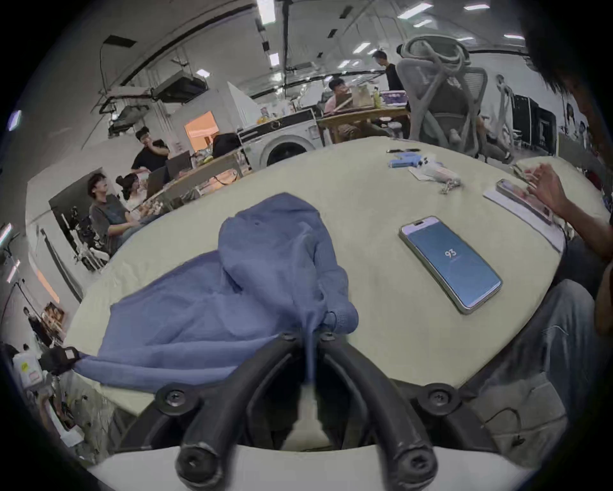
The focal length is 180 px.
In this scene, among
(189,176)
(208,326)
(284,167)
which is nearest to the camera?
(208,326)

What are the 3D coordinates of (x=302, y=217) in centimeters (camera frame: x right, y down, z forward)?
(-0.6, -4.8, 30.2)

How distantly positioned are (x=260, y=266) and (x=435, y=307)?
0.189 metres

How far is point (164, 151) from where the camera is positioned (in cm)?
173.0

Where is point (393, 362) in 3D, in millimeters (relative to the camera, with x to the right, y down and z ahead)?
(76, 101, 125)

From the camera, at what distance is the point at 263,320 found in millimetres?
156

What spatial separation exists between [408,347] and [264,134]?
56.09 inches

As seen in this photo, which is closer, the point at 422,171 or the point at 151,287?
the point at 151,287

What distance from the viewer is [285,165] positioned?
2.774 feet

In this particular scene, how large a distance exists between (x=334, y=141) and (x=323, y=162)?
811 millimetres

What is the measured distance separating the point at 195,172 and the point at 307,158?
0.811 m

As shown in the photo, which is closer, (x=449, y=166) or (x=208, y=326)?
(x=208, y=326)

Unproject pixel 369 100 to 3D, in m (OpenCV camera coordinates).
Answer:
(0.487, -1.122, 1.059)

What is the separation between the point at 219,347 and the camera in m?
0.130

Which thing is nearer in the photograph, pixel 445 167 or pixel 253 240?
pixel 253 240

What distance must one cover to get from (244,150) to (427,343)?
1.456 m

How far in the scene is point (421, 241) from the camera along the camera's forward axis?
20.5 cm

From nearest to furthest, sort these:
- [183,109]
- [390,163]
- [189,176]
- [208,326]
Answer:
[208,326], [390,163], [189,176], [183,109]

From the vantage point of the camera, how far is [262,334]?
0.479 ft

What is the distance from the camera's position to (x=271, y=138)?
1176 millimetres

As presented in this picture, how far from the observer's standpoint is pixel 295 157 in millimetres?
977

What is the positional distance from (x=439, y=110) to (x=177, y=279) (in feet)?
4.029

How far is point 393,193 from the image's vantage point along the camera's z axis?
331 millimetres
